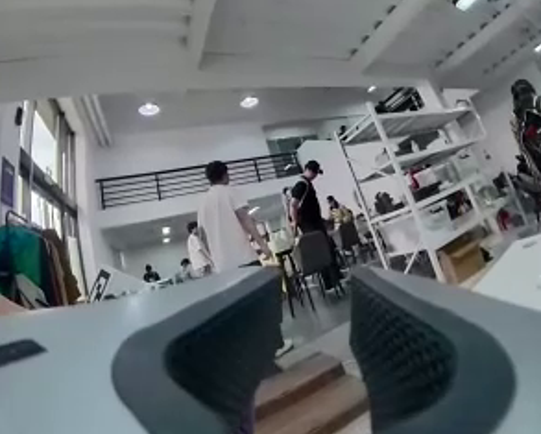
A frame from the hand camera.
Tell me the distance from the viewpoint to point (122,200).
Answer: 723.2 cm.
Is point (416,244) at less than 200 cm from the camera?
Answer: No.
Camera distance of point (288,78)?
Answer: 271.3 cm.
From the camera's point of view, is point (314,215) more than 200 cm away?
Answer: Yes.
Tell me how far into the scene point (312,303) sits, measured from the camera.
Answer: 343.9 cm.
